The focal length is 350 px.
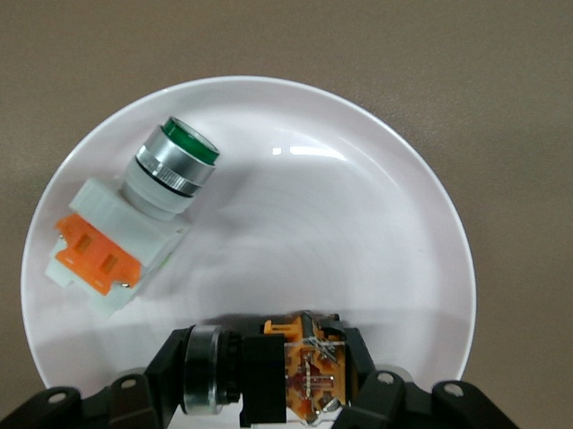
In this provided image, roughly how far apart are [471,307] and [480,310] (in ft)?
0.081

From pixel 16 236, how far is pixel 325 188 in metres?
0.143

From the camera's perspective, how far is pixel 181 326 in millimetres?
160

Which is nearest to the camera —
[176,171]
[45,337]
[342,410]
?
[342,410]

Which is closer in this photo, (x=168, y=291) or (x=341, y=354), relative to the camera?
(x=341, y=354)

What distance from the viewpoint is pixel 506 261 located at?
152 mm

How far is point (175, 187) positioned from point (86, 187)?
0.032 m

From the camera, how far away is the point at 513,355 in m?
0.158

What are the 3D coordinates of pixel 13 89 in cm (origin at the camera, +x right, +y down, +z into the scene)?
(-11.8, -5.5, 14.8)

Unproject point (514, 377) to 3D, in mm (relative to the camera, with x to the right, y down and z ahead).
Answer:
(105, 76, 160)

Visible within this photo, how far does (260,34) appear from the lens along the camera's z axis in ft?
0.466

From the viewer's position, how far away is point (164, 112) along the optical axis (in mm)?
134

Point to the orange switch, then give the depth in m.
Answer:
(299, 366), 0.133 m

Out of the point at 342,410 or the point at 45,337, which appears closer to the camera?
the point at 342,410

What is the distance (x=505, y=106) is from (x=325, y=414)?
0.474 ft

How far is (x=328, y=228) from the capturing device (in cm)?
15.0

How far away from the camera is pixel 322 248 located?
0.498 ft

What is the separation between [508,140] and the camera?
0.475 feet
